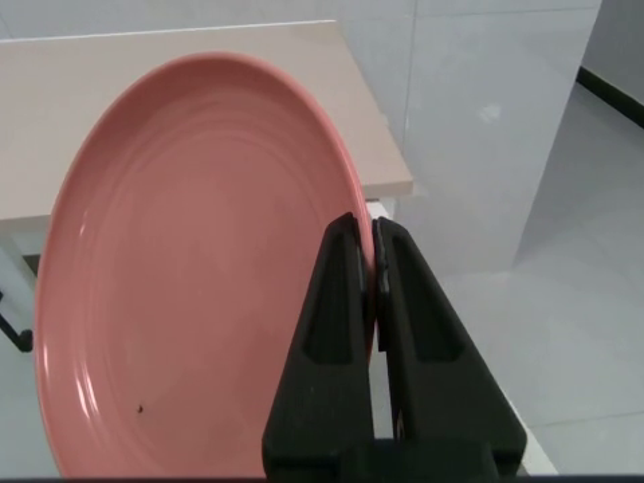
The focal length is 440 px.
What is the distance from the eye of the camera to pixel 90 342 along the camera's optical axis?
18.6 centimetres

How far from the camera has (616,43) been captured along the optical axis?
6.172ft

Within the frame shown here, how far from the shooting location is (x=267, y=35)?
2.640 ft

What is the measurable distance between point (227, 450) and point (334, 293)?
0.092 meters

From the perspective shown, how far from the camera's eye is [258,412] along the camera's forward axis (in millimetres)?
150

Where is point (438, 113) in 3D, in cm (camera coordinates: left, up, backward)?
(-28.4, 31.3, -106.3)

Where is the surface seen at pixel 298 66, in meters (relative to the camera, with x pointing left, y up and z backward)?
(0.036, 0.270, -0.678)

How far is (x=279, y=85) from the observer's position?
0.450 ft

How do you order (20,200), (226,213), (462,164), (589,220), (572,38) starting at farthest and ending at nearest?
(589,220) > (462,164) > (572,38) > (20,200) > (226,213)

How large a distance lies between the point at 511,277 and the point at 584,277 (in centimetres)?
21.7

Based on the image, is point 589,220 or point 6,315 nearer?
point 6,315

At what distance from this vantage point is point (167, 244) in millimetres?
177

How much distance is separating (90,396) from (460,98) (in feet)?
3.418

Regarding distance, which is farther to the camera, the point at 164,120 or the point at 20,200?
the point at 20,200

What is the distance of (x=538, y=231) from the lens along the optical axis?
1.408 m

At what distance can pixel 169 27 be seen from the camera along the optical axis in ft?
2.866

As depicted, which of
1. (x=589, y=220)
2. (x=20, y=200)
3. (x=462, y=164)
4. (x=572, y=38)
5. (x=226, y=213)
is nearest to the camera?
(x=226, y=213)

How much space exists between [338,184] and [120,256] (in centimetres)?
10.7

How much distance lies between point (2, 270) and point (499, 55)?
1002 mm

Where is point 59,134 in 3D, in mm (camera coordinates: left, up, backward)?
(320, 130, -541)

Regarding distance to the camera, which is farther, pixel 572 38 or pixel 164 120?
pixel 572 38

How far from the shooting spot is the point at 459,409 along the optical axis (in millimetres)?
67

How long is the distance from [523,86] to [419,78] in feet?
0.860
